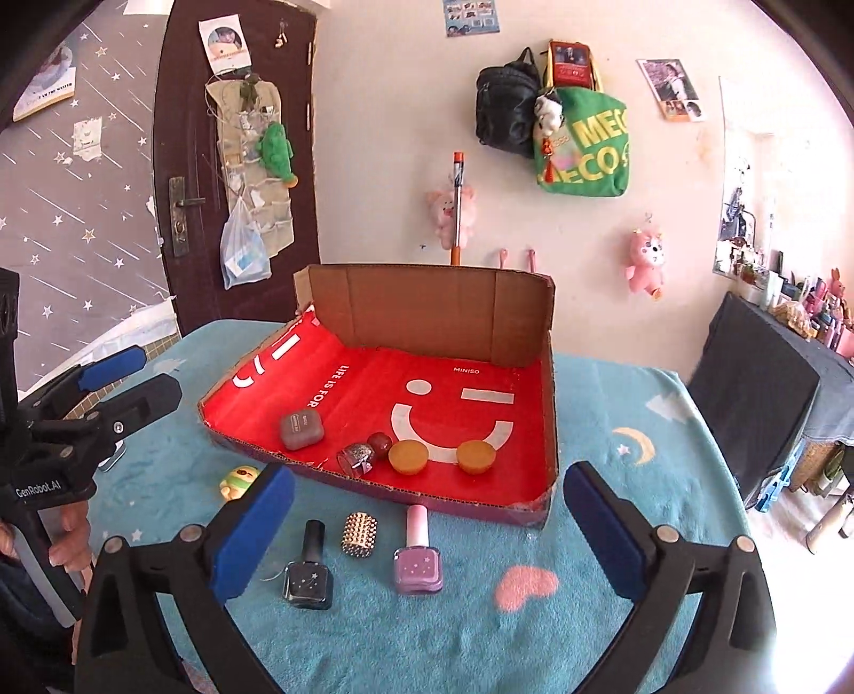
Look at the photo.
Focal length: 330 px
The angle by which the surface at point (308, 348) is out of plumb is 53 deg.
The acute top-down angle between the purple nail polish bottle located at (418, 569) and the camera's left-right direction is 89 deg.
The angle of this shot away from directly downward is 62 deg.
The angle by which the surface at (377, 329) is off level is 89 deg.
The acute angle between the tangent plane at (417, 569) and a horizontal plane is 6 deg.
